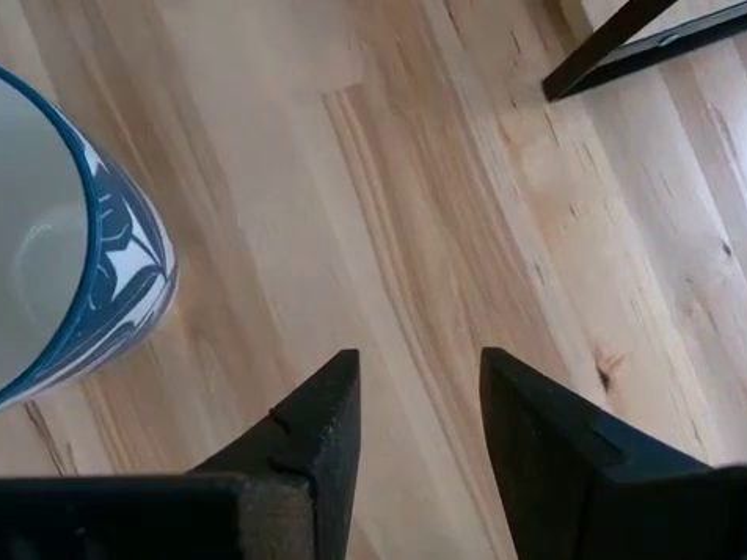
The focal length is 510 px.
**Question:** left or right of the gripper, the mug? Tell me briefly.
**Answer:** Looks like left.

**Question:** Where along the depth axis is the mug, counting from the camera (cm)? Tell me briefly.
**Answer:** Maybe 20.4 cm.

